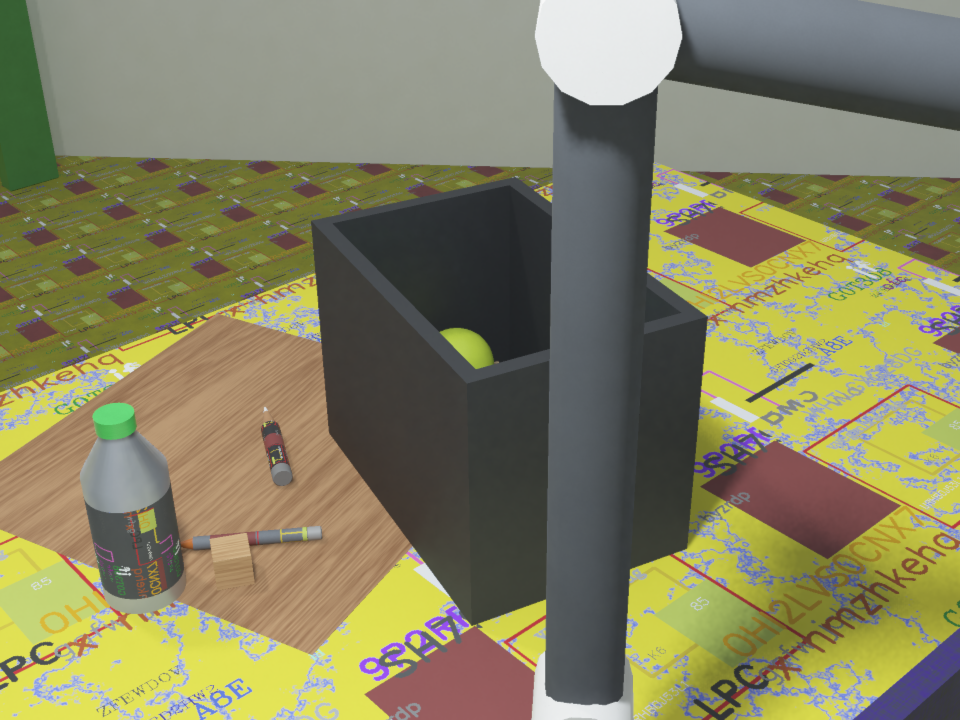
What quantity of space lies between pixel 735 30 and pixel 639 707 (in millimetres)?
550

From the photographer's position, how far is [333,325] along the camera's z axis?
114.0 cm

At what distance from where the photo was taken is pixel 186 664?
97.5 cm

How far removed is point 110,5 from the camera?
12.983 ft

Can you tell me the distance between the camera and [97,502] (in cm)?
97.2

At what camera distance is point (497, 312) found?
1.246m

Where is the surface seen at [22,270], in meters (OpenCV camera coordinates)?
(-1.232, -0.241, 3.525)

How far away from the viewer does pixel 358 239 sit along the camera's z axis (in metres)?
1.138

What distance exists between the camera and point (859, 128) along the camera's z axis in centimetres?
394.0

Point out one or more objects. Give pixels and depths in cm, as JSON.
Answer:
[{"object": "bottle", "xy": [131, 515], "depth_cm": 97.6}]

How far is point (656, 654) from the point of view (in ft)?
3.212

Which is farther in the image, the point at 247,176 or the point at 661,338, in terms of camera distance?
the point at 247,176

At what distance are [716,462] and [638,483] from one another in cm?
19.3

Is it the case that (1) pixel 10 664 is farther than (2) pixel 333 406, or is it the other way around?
(2) pixel 333 406

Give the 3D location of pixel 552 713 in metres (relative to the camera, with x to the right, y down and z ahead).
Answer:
(0.041, 0.201, 0.744)

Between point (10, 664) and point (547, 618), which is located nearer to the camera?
point (547, 618)

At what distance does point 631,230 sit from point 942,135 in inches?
143.23

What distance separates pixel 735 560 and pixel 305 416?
43.7 cm
